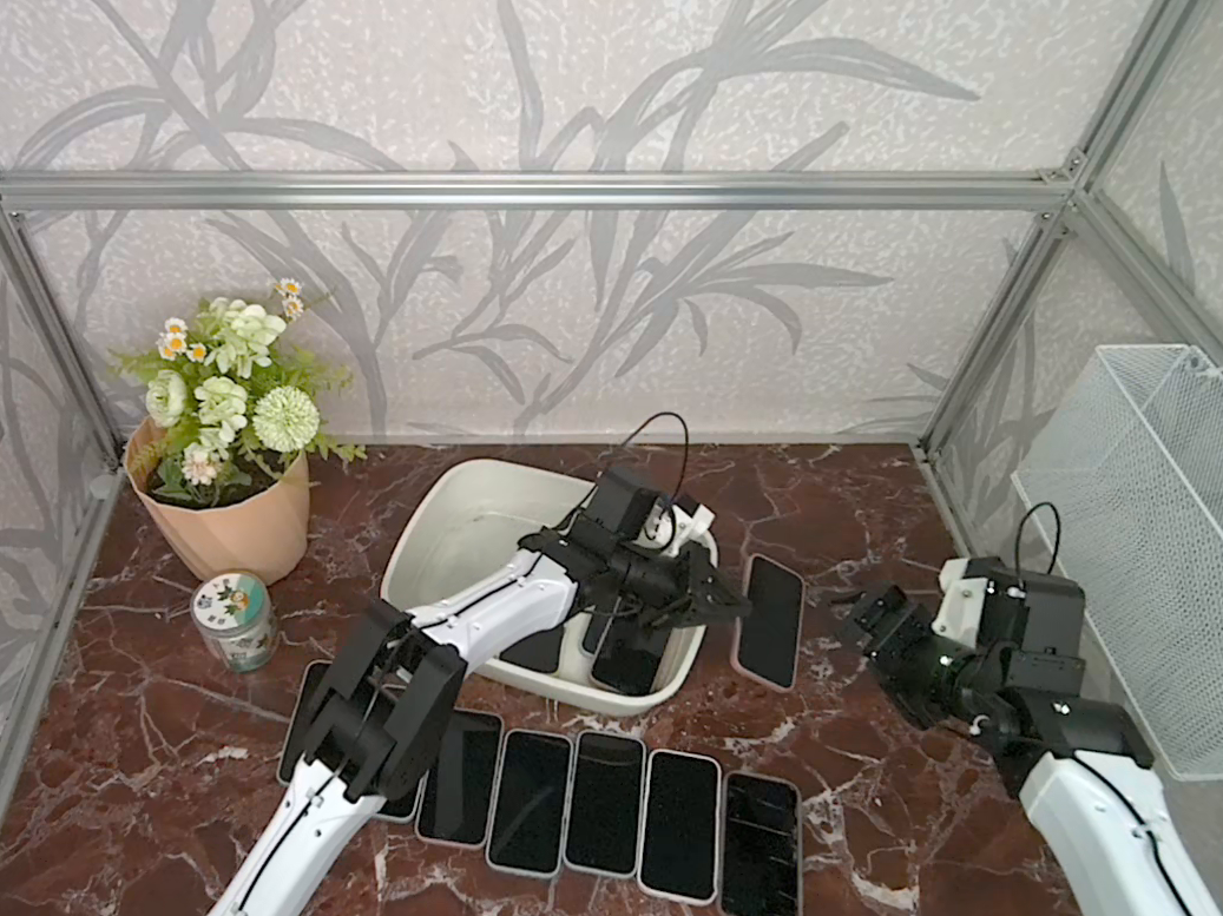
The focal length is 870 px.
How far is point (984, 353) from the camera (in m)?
1.12
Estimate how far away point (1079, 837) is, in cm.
51.2
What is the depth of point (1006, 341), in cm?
110.2
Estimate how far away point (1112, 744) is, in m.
0.55
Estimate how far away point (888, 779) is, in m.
0.92
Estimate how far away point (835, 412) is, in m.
1.25
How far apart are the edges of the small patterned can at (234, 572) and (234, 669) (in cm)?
10.8
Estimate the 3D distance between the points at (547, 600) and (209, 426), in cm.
37.0
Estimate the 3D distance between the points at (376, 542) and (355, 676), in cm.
47.4
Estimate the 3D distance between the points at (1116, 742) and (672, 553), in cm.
42.3
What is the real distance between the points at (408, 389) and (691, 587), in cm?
52.7
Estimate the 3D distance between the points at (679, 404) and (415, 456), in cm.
38.2
